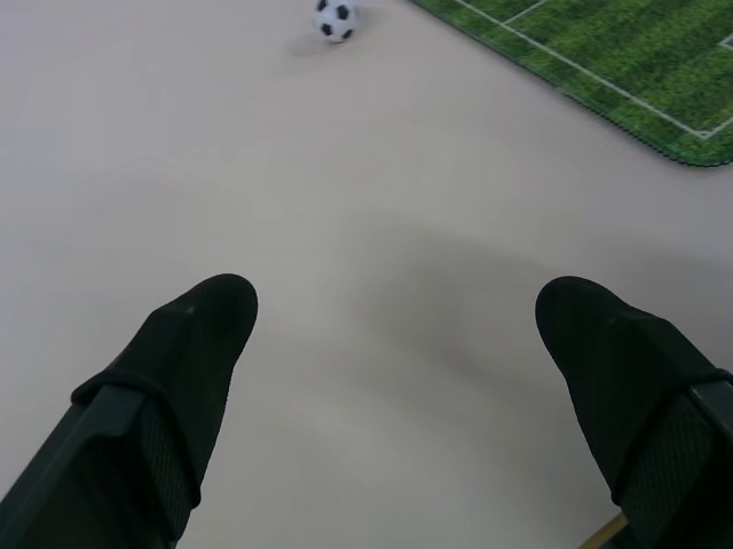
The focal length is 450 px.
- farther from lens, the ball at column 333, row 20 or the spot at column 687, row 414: ball at column 333, row 20
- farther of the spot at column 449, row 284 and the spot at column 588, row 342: spot at column 449, row 284
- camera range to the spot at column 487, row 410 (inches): 4.0
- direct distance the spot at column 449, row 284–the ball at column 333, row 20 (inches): 7.1
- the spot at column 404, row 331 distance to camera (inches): 5.2
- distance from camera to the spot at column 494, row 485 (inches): 3.5
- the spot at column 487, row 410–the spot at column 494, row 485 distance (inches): 0.7
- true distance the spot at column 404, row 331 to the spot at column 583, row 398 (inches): 2.2
